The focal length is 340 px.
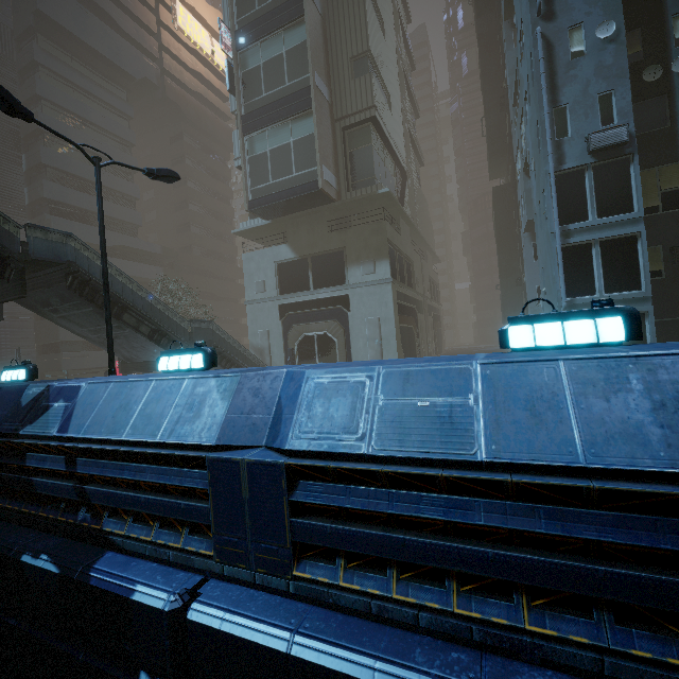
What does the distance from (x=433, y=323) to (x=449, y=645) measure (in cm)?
3638

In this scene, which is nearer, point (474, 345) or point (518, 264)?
point (518, 264)

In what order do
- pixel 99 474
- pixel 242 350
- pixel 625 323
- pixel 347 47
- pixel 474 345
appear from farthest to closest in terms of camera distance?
pixel 474 345 > pixel 347 47 > pixel 242 350 > pixel 99 474 > pixel 625 323

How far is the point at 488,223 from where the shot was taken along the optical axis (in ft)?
194

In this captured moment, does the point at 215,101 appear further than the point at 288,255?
Yes

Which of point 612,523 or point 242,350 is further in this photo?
point 242,350

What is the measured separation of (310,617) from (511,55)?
32843 millimetres

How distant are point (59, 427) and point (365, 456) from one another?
496 cm

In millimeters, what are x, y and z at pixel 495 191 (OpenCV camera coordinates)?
(13698, -12956, 29719)

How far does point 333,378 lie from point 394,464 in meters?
1.12

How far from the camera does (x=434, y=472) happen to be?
2.74 meters

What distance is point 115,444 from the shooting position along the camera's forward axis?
15.0ft

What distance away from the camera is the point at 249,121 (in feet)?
76.8

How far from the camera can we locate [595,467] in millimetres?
2367

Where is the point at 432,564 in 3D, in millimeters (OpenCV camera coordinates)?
(756, 1835, 2764)

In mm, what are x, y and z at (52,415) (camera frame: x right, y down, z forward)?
(-4603, 1217, 5445)

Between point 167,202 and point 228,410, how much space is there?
5071cm

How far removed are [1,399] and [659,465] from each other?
32.0 feet

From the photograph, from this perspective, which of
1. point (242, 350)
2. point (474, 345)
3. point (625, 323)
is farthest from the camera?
point (474, 345)

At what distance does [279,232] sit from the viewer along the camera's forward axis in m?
28.0

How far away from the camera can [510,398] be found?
2861 mm

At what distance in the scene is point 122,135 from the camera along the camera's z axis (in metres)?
36.1

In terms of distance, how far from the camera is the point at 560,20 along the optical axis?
1376cm
